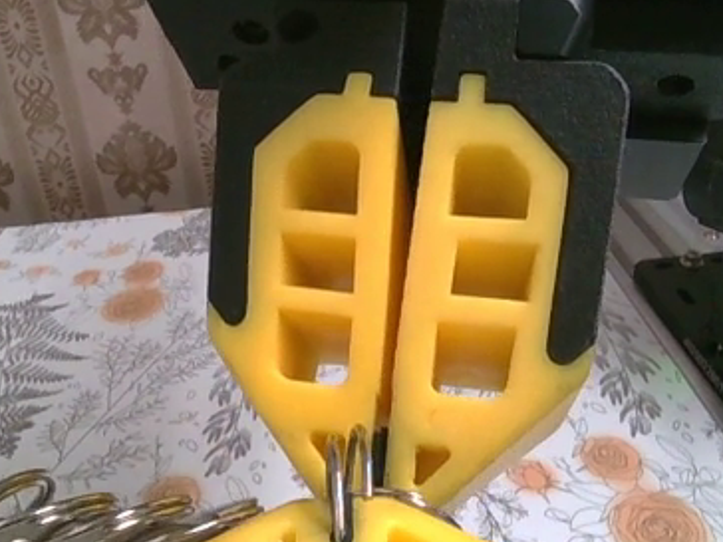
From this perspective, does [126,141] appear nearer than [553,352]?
No

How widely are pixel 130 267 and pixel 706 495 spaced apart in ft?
1.257

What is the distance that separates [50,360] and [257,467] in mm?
163

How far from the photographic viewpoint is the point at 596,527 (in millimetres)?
329

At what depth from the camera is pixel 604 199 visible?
0.331ft

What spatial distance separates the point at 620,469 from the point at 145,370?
0.256 m

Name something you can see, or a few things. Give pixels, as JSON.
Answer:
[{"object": "chain", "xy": [362, 473]}]

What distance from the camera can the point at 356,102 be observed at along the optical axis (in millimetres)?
107

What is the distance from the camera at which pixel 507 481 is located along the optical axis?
0.353 metres

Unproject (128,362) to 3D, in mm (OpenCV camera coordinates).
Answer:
(-136, 53, 445)

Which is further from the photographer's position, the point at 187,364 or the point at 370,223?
the point at 187,364

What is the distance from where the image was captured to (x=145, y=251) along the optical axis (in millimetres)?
558

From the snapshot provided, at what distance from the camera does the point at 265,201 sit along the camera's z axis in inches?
4.26

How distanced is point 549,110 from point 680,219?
0.490m

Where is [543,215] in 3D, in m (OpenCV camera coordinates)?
(0.024, -0.007, 0.102)

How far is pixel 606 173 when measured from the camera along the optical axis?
0.330 feet

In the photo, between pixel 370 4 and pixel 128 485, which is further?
pixel 128 485

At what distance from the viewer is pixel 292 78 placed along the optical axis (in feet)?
0.356
